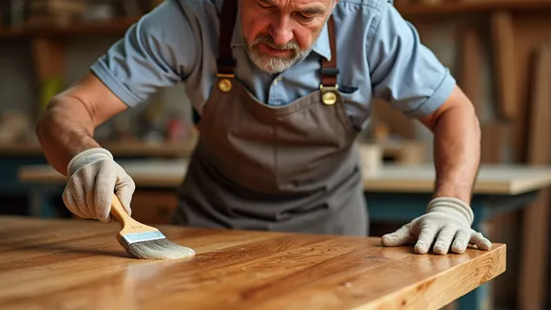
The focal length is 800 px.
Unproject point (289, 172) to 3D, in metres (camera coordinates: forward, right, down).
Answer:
(1.97, 0.04, 0.04)

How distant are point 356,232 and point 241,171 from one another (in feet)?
1.36

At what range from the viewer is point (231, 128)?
1.89m

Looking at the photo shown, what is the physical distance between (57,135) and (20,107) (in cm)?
495

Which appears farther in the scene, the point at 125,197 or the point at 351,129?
the point at 351,129

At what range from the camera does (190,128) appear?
5480 millimetres

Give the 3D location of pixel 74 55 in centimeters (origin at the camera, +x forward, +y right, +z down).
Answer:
(609, -153, -76)

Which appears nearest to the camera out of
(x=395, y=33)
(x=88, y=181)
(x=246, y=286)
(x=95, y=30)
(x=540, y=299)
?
(x=246, y=286)

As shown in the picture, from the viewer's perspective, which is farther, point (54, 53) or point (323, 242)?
point (54, 53)

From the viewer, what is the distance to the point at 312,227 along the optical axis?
209 cm

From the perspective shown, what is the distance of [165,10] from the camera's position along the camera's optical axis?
186 cm

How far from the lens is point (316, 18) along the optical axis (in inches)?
62.1

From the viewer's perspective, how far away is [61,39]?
20.0 feet

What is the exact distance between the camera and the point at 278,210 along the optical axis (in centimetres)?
204

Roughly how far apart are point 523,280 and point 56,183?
105 inches

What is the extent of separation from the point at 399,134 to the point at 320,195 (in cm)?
297

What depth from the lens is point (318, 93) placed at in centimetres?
182

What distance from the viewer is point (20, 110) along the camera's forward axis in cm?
634

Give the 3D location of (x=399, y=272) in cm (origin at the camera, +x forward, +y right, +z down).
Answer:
(115, 18, 17)

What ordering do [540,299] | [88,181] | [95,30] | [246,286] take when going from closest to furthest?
1. [246,286]
2. [88,181]
3. [540,299]
4. [95,30]

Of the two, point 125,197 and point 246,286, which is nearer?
point 246,286

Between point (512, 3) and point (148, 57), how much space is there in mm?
3217

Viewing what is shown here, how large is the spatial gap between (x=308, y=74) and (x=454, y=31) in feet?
10.9
